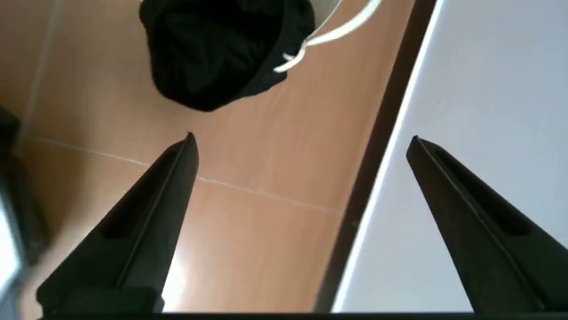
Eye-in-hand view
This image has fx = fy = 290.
Point (547, 76) is how far from the camera? Round it. -> 48 centimetres.
Guess how far point (42, 94) is from the lens. Round it. -> 60 centimetres.
As seen in the photo, which lies farther from the camera: point (47, 268) or point (211, 36)? -> Point (47, 268).
Please compute the straight-line distance between point (547, 76) and point (205, 167). Round it. -> 70 centimetres.
Checking: how far is point (285, 122) from my camera right now? Round it. -> 77 centimetres.
What's the depth to point (241, 135)? Round it. -> 74 centimetres.
How far away does point (205, 167) sit from the point where this was shot? Round it. -> 72 centimetres.
